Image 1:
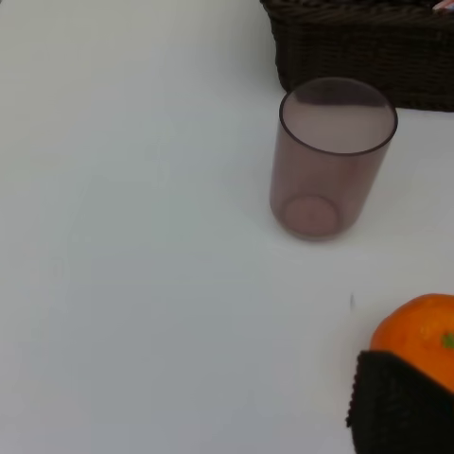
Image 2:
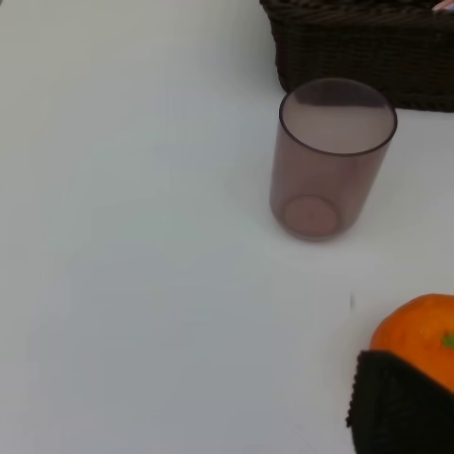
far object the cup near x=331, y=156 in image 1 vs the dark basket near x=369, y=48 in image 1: dark basket
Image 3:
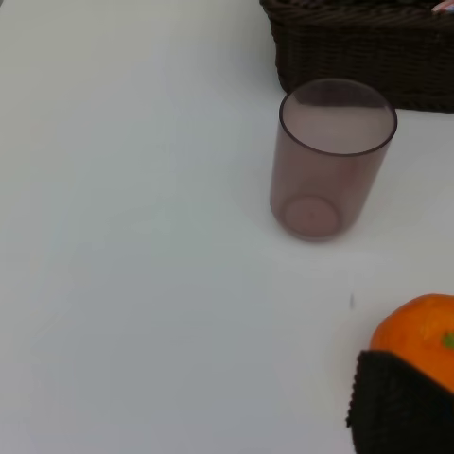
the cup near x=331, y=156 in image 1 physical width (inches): 2.4
